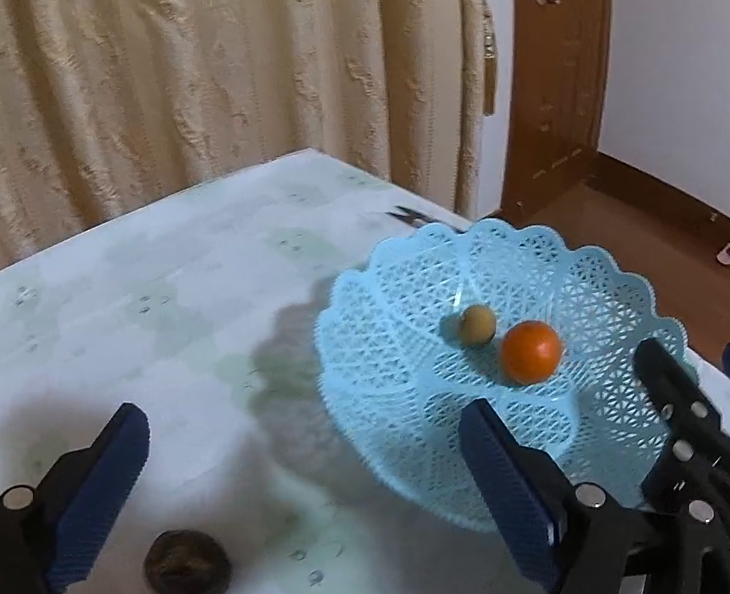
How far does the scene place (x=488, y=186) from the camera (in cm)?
147.2

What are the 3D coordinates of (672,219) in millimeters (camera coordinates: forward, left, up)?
(1915, -1679, 393)

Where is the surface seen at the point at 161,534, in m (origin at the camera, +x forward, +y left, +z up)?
(0.174, 0.094, -0.117)

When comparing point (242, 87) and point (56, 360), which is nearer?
point (56, 360)

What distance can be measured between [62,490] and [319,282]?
0.283 meters

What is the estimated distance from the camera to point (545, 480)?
81mm

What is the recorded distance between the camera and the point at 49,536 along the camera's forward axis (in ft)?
0.178

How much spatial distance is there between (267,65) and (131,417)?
0.732 meters

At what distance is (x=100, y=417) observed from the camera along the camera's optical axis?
239 millimetres

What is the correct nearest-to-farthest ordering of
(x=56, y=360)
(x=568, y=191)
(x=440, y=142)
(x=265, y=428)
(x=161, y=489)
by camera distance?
(x=161, y=489) < (x=265, y=428) < (x=56, y=360) < (x=440, y=142) < (x=568, y=191)

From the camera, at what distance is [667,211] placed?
1918 mm

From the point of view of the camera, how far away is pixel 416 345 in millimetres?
278

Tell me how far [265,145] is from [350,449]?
27.05 inches

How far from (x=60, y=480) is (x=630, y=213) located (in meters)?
2.444

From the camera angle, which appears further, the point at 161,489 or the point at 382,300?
the point at 382,300

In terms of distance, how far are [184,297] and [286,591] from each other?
239 mm

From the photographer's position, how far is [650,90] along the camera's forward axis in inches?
66.44

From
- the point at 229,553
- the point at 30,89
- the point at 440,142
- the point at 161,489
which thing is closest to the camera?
the point at 229,553

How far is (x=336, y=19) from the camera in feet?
2.212

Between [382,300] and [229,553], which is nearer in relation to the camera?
[229,553]

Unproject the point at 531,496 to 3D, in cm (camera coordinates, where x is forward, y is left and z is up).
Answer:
(7.7, -3.5, -4.0)

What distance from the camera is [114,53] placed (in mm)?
504

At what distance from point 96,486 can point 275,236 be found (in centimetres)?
33.3
